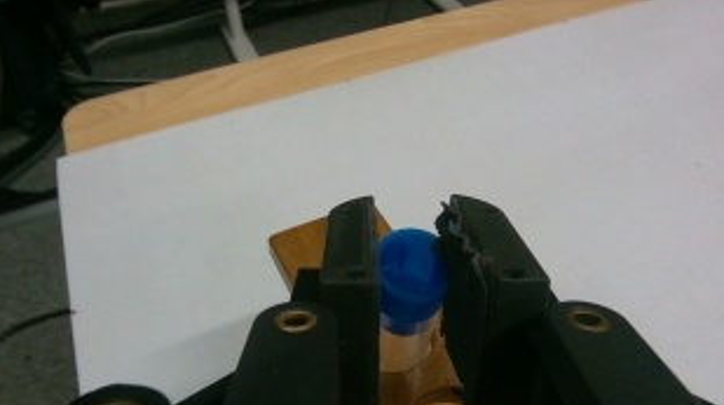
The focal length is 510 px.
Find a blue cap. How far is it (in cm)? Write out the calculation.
Position in the image: (413, 268)
Edges: (413, 230), (413, 333)
Size in the image = 333 - 230 = 103 px
Physical size ≈ 1.9 cm
Depth = focal length * physical size / size in the image = 510 * 1.9 / 103 = 9.4 cm
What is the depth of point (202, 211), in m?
0.281
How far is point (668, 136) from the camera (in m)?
0.321
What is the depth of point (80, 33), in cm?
170.9
